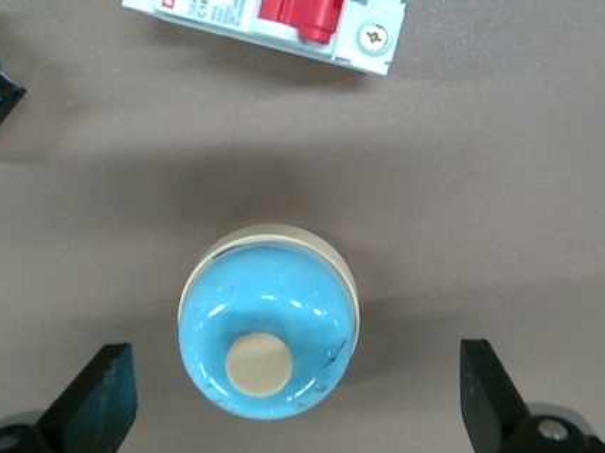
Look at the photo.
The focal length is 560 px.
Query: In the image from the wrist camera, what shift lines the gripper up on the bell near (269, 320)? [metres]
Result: Left 0.009 m / up 0.008 m.
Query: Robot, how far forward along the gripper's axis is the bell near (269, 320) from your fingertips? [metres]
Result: 0.005 m.
